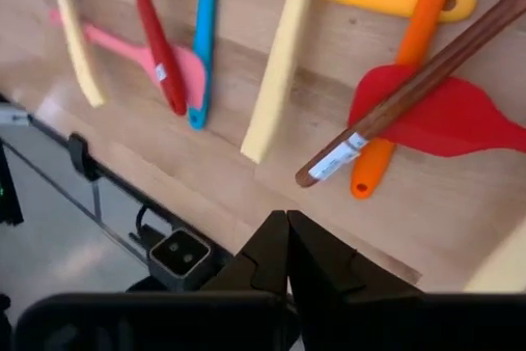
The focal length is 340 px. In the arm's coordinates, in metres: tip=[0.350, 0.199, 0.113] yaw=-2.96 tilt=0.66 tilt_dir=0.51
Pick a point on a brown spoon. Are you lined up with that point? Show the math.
Brown spoon: at (357, 138)
Spot straight below the gripper: (374, 132)
Gap right in the image ~ -0.007 m
Gap up in the image ~ -0.005 m
Image right, in the arm's axes = (cos(yaw), sin(yaw)) = (cos(-2.96), sin(-2.96)) = (-0.984, -0.181)
Image up, in the arm's axes = (-sin(yaw), cos(yaw)) = (0.181, -0.984)
Move = gap right * image right + gap up * image up = -0.007 * (-0.984, -0.181) + (-0.005) * (0.181, -0.984) = (0.006, 0.006) m
Target = tip + move = (0.350, 0.199) + (0.006, 0.006) = (0.356, 0.205) m
Length of the move = sqrt(0.006**2 + 0.006**2) = 0.008 m
Lined up (within 0.02 m)? 0.008 < 0.02, so yes
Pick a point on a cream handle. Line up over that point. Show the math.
Cream handle: at (281, 66)
Spot straight below the gripper: (374, 132)
Gap right in the image ~ -0.057 m
Gap up in the image ~ 0.022 m
Image right, in the arm's axes = (cos(yaw), sin(yaw)) = (cos(-2.96), sin(-2.96)) = (-0.984, -0.181)
Image up, in the arm's axes = (-sin(yaw), cos(yaw)) = (0.181, -0.984)
Move = gap right * image right + gap up * image up = -0.057 * (-0.984, -0.181) + 0.022 * (0.181, -0.984) = (0.060, -0.011) m
Target = tip + move = (0.350, 0.199) + (0.060, -0.011) = (0.410, 0.188) m
Length of the move = sqrt(0.060**2 + (-0.011)**2) = 0.061 m
Lined up already (within 0.02 m)? 0.061 >= 0.02, so no
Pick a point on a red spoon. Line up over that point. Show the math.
Red spoon: at (453, 126)
Spot straight below the gripper: (374, 132)
Gap right in the image ~ 0.032 m
Gap up in the image ~ 0.007 m
Image right, in the arm's axes = (cos(yaw), sin(yaw)) = (cos(-2.96), sin(-2.96)) = (-0.984, -0.181)
Image up, in the arm's axes = (-sin(yaw), cos(yaw)) = (0.181, -0.984)
Move = gap right * image right + gap up * image up = 0.032 * (-0.984, -0.181) + 0.007 * (0.181, -0.984) = (-0.030, -0.013) m
Target = tip + move = (0.350, 0.199) + (-0.030, -0.013) = (0.320, 0.186) m
Length of the move = sqrt((-0.030)**2 + (-0.013)**2) = 0.033 m
Lined up already (within 0.02 m)? 0.033 >= 0.02, so no
